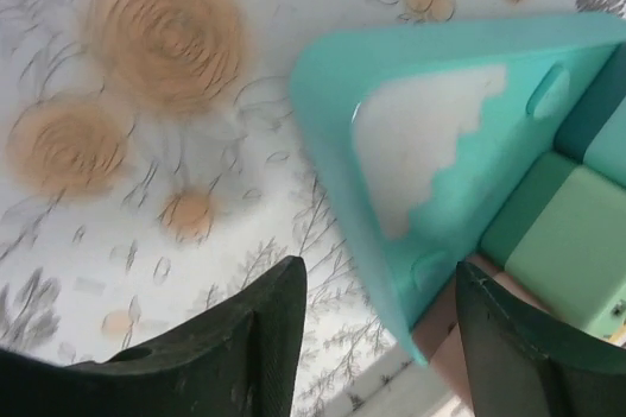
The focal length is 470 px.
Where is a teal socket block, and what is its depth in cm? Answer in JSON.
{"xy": [552, 55], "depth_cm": 12.8}
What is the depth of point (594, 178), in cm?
13.8
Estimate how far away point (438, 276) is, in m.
0.153
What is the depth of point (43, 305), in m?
0.148
